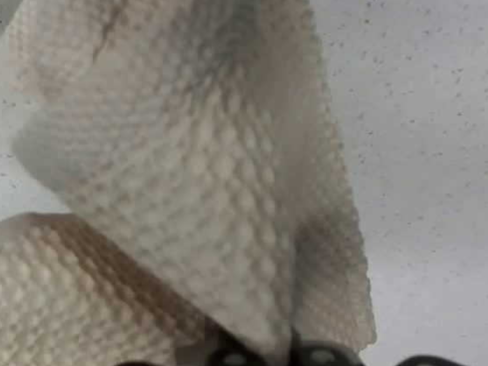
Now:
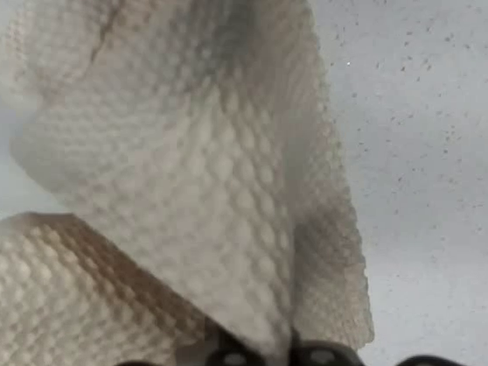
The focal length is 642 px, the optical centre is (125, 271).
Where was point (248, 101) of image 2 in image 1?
moved
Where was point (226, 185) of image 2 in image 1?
moved
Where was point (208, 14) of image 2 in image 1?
moved
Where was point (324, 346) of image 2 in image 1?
on the gripper
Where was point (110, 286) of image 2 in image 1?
moved
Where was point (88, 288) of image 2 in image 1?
moved
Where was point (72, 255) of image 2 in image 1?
moved
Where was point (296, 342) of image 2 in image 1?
on the gripper
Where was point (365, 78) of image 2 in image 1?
out of view
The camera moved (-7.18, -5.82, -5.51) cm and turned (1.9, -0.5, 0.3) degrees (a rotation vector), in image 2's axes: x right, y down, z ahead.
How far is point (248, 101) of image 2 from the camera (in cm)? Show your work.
In image 1: it moved, so can't triangulate
Depth ≈ 14.3 cm
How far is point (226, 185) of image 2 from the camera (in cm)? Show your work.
In image 1: it moved, so can't triangulate
Depth ≈ 14.1 cm
